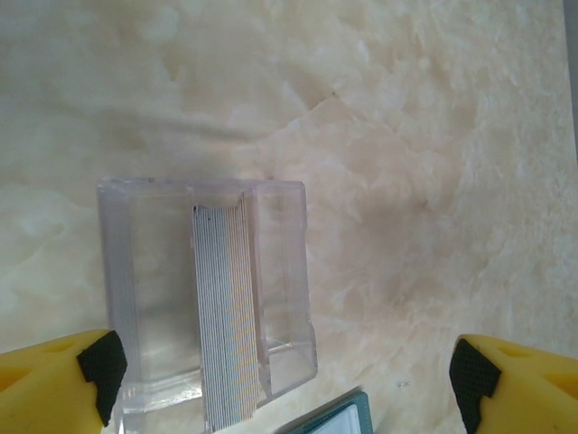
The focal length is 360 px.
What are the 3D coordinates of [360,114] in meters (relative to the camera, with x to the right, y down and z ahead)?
(0.060, -0.082, 0.276)

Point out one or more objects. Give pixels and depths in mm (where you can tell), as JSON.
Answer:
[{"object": "wallet", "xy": [339, 420], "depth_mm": 242}, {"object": "cards", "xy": [223, 316]}]

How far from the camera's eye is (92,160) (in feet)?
0.566

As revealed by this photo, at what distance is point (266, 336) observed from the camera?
223mm

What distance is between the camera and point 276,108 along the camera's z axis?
0.233 metres

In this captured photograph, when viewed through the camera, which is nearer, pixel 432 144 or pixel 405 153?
pixel 405 153

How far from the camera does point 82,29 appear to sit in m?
0.172

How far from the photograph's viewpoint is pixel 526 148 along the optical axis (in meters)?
0.433

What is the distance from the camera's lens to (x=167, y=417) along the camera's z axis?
0.188 meters

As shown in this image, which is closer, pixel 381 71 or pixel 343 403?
pixel 343 403

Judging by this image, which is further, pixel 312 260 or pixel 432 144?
pixel 432 144

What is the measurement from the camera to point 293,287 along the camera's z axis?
0.236 metres

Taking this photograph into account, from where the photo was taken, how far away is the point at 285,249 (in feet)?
0.765

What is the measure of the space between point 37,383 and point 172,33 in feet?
0.618

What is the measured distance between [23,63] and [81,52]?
0.025 meters

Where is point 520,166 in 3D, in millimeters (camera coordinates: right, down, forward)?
(285, -64, 422)

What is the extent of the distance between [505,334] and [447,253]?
14.2cm

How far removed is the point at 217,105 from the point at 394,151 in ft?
0.516
